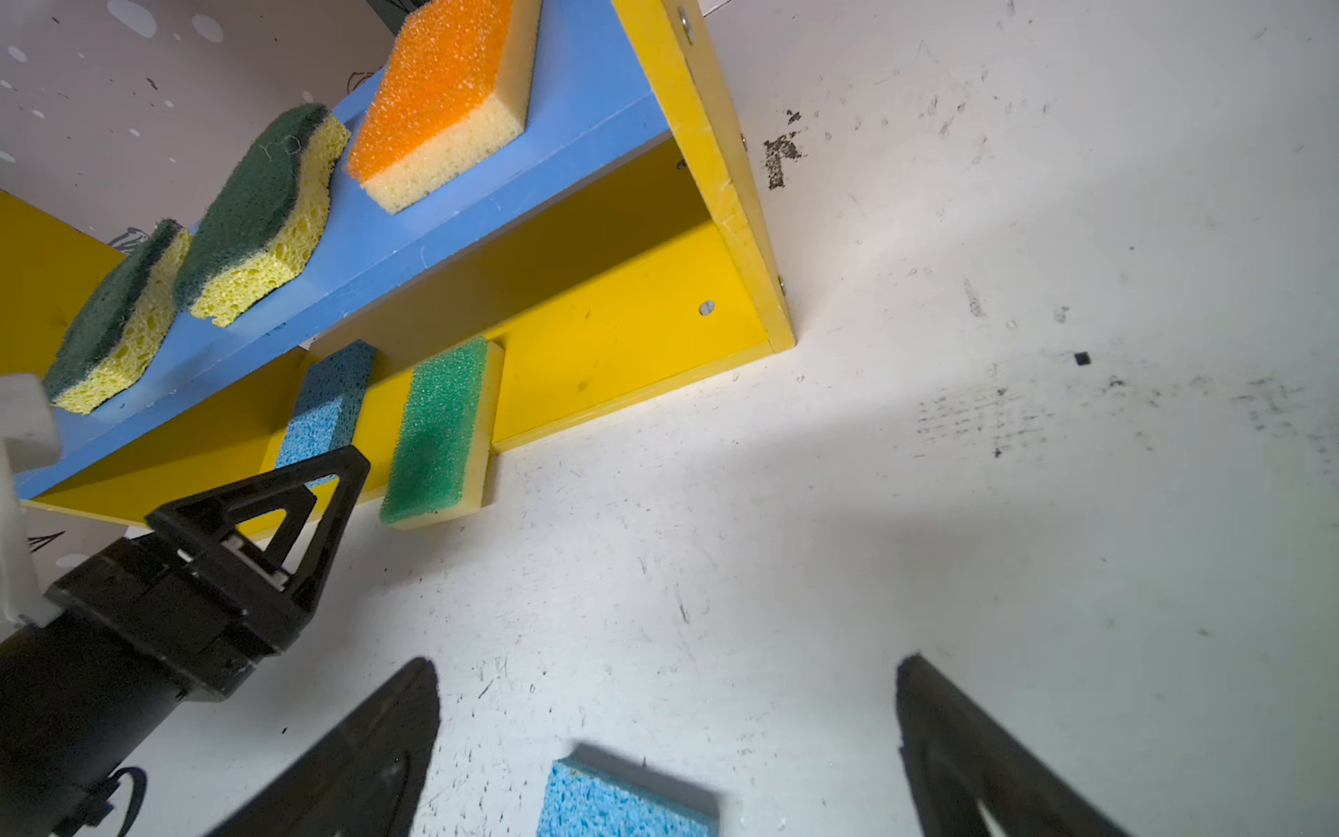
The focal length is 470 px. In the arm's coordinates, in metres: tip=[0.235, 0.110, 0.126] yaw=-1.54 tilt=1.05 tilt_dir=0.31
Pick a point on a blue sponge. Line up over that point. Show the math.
Blue sponge: pixel (593, 803)
Spot straight below the gripper: (797, 684)
Offset right in the image ≈ -0.086 m
Offset up in the image ≈ -0.038 m
Image right, in the arm's axes = (cos(yaw), sin(yaw)) = (cos(-1.54), sin(-1.54)) = (0.031, -1.000)
Image up, in the arm's axes = (-sin(yaw), cos(yaw)) = (1.000, 0.031)
Move = offset right × image right + offset up × image up = -0.086 × (0.031, -1.000) + (-0.038) × (1.000, 0.031) = (-0.041, 0.085) m
Target = tip + move = (0.235, 0.110) + (-0.041, 0.085) = (0.194, 0.195) m
Distance to move = √((-0.041)² + 0.085²) = 0.094 m
Lined up to begin with (within 0.02 m)? 0.094 ≥ 0.02, so no
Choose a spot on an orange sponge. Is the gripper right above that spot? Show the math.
Orange sponge: pixel (453, 97)
Spot straight below the gripper: (797, 684)
Offset right in the image ≈ -0.055 m
Offset up in the image ≈ 0.163 m
Image right, in the arm's axes = (cos(yaw), sin(yaw)) = (cos(-1.54), sin(-1.54)) = (0.031, -1.000)
Image up, in the arm's axes = (-sin(yaw), cos(yaw)) = (1.000, 0.031)
Move = offset right × image right + offset up × image up = -0.055 × (0.031, -1.000) + 0.163 × (1.000, 0.031) = (0.161, 0.060) m
Target = tip + move = (0.235, 0.110) + (0.161, 0.060) = (0.396, 0.170) m
Distance to move = √(0.161² + 0.060²) = 0.172 m
Lined up (within 0.02 m)? 0.172 ≥ 0.02, so no
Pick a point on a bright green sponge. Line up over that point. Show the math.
Bright green sponge: pixel (439, 463)
Spot straight below the gripper: (797, 684)
Offset right in the image ≈ -0.200 m
Offset up in the image ≈ 0.118 m
Image right, in the arm's axes = (cos(yaw), sin(yaw)) = (cos(-1.54), sin(-1.54)) = (0.031, -1.000)
Image up, in the arm's axes = (-sin(yaw), cos(yaw)) = (1.000, 0.031)
Move = offset right × image right + offset up × image up = -0.200 × (0.031, -1.000) + 0.118 × (1.000, 0.031) = (0.112, 0.204) m
Target = tip + move = (0.235, 0.110) + (0.112, 0.204) = (0.347, 0.314) m
Distance to move = √(0.112² + 0.204²) = 0.233 m
Lined up to begin with (within 0.02 m)? 0.233 ≥ 0.02, so no
